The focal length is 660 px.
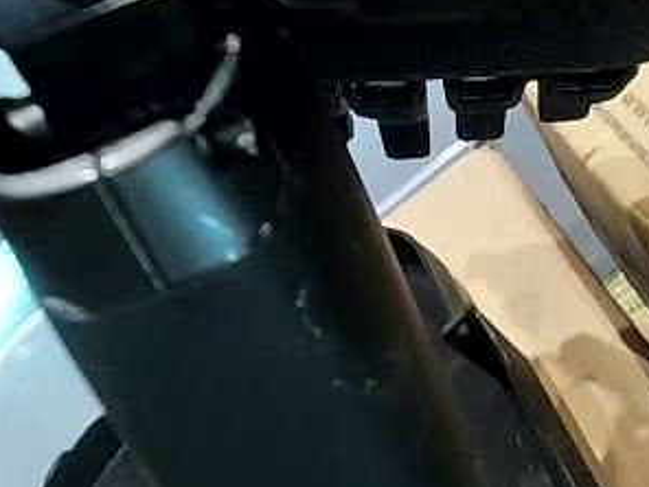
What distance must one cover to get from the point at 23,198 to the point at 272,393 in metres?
0.026

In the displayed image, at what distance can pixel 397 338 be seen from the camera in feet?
0.219

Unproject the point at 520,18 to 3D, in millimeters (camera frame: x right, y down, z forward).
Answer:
(19, -21, 63)

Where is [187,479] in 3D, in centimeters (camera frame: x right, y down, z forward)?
(-1.3, 2.3, 6.5)

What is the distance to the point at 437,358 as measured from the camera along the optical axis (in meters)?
0.074

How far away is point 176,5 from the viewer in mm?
55

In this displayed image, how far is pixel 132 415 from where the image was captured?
62 millimetres

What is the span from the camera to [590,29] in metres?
0.064

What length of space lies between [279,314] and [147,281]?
1.1cm

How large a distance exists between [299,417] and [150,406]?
1.3cm

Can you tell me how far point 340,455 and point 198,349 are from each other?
0.060 feet

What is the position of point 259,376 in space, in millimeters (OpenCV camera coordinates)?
(-6, 12, 61)

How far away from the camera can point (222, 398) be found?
6.1 centimetres

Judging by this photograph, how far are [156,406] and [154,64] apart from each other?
29mm

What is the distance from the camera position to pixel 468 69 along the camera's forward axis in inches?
2.90

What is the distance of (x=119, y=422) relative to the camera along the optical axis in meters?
0.063

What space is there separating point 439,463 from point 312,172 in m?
0.035

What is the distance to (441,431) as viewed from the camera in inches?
2.79
